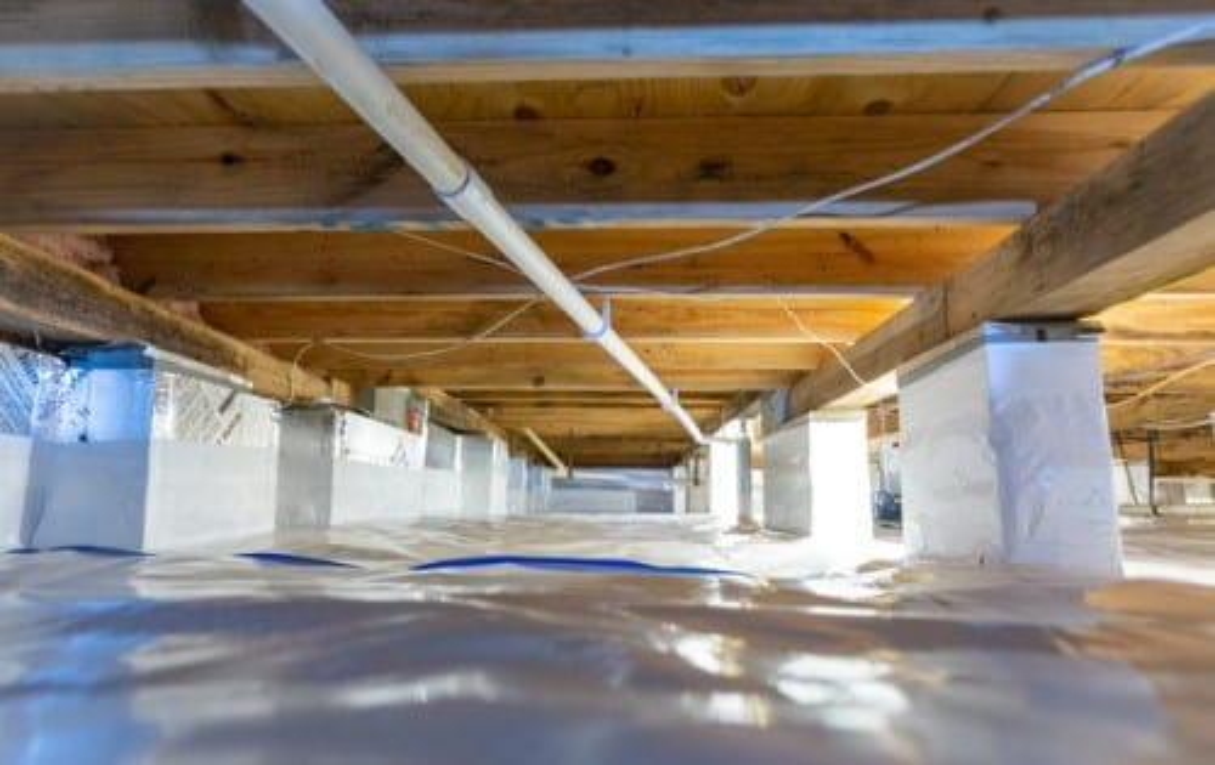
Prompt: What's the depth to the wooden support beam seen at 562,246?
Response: Roughly 2.22 meters

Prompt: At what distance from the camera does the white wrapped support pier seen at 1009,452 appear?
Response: Roughly 1.95 meters

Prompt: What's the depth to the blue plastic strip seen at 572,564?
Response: Roughly 2.05 meters

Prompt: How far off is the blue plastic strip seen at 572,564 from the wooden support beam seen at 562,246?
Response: Roughly 0.80 meters

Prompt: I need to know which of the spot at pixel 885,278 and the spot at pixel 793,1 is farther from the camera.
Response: The spot at pixel 885,278

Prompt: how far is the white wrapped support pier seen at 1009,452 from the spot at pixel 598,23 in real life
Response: Roughly 1.33 meters

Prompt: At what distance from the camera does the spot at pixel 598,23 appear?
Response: Roughly 1.29 meters

